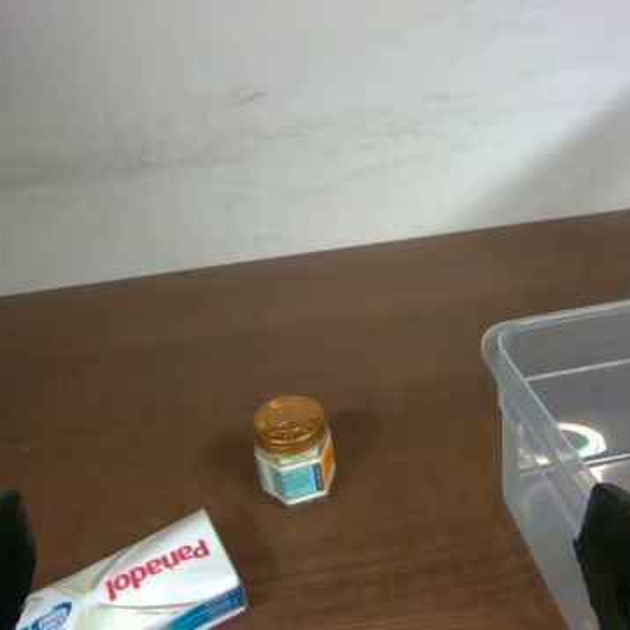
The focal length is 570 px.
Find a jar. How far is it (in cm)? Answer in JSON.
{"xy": [293, 429], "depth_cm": 30.6}
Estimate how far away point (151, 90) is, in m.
0.560
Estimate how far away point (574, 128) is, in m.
0.591
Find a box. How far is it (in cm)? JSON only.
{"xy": [163, 585], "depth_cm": 25.9}
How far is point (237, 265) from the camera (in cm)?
64.0
